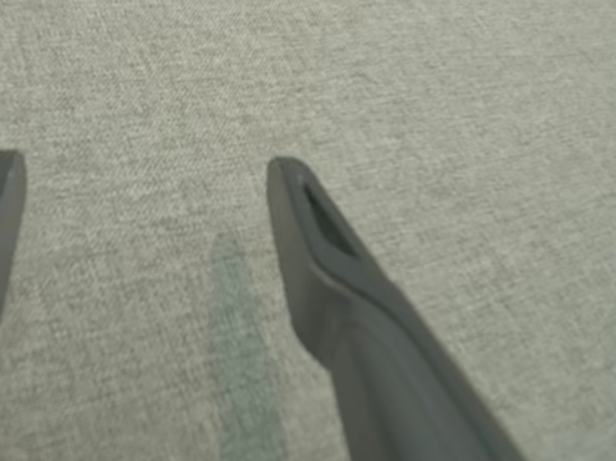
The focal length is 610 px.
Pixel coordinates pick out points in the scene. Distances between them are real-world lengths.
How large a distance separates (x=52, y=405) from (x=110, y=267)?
0.02m

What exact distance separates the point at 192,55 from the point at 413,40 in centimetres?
6.9

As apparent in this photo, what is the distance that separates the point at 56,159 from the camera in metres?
0.10

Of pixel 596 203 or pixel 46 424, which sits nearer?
pixel 46 424

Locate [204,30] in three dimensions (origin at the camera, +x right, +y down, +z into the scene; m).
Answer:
(-0.023, -0.047, 0.138)

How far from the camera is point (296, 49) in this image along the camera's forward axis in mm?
150

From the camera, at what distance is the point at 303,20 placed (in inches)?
6.16

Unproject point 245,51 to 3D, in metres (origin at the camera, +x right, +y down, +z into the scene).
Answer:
(-0.014, -0.042, 0.141)

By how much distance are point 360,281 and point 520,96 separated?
4.65 inches

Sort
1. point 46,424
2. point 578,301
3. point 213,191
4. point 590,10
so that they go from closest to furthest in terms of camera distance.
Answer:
point 46,424
point 213,191
point 578,301
point 590,10

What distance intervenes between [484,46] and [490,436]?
0.14m

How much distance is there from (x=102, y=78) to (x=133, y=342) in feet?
0.18

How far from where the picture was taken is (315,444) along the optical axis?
0.11 meters

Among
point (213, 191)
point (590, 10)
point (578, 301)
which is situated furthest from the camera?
point (590, 10)

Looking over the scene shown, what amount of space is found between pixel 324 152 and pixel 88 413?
75 mm

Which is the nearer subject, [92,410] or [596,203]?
[92,410]

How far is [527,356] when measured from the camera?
14.2cm

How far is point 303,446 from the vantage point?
0.354 ft

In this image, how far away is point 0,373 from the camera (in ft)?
0.28

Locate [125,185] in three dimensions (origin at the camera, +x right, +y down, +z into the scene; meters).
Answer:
(-0.033, -0.008, 0.109)

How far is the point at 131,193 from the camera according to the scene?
109 millimetres

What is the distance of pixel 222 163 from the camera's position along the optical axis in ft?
0.40

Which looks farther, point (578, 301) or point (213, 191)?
point (578, 301)
